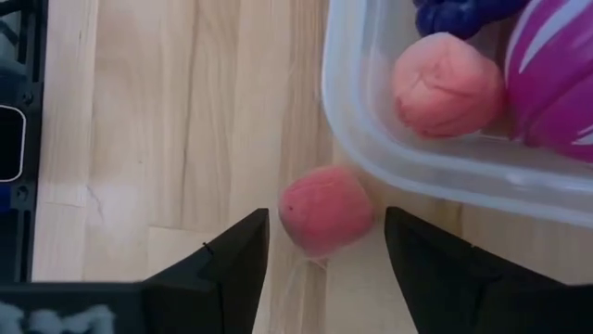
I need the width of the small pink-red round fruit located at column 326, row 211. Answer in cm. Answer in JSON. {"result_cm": 3.2}
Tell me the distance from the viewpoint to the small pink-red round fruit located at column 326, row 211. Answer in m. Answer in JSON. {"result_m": 0.102}
